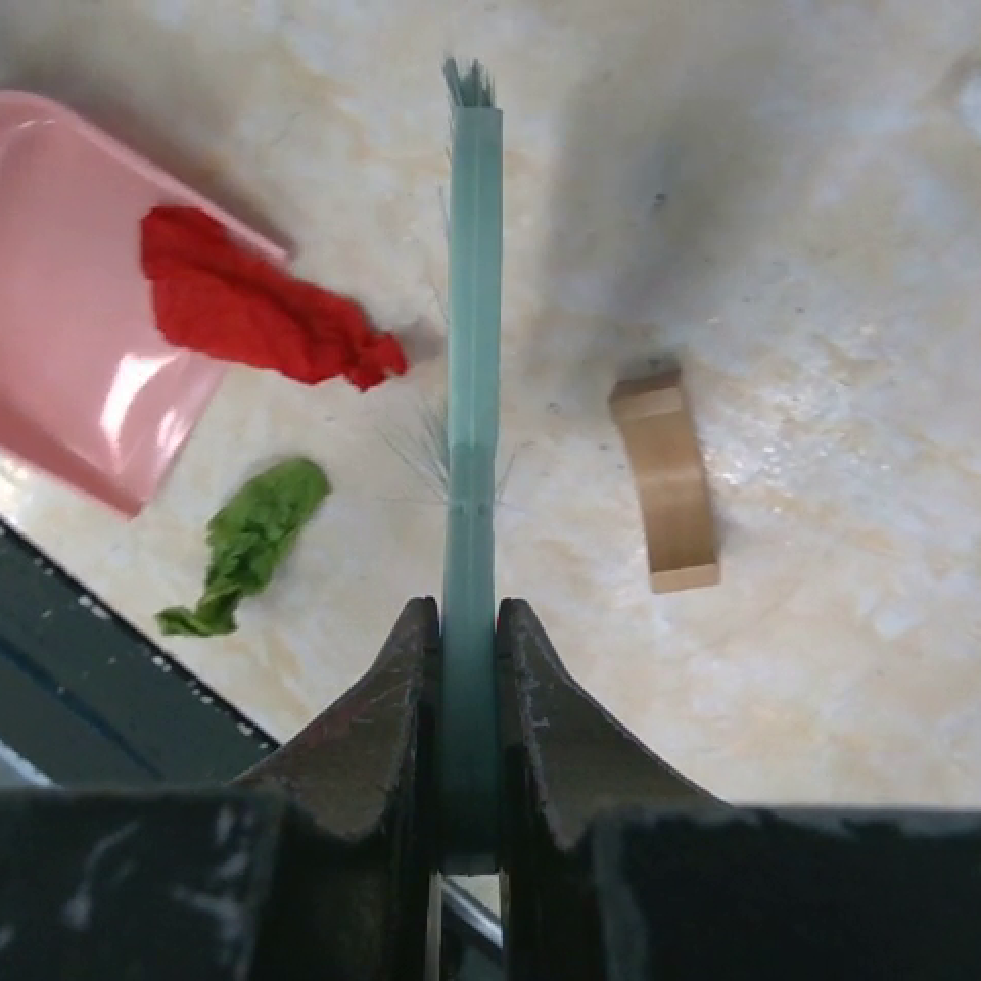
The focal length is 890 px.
<question>Is the red scrap located at (258,303) too big across to fit between gripper fingers set to 90 mm?
A: Yes
B: No</question>
<answer>B</answer>
<question>Direction check: does moving the green scrap located at (248,540) to the tan scrap located at (667,481) mean going left or right in the image?
A: left
B: right</question>
<answer>B</answer>
<question>Horizontally in the image, is the tan scrap located at (667,481) on the left or the right of the red scrap located at (258,303)?
A: right
B: left</question>
<answer>A</answer>
<question>Which vertical direction in the frame gets the green scrap located at (248,540) over to the red scrap located at (258,303)?
A: up
B: down</question>
<answer>A</answer>
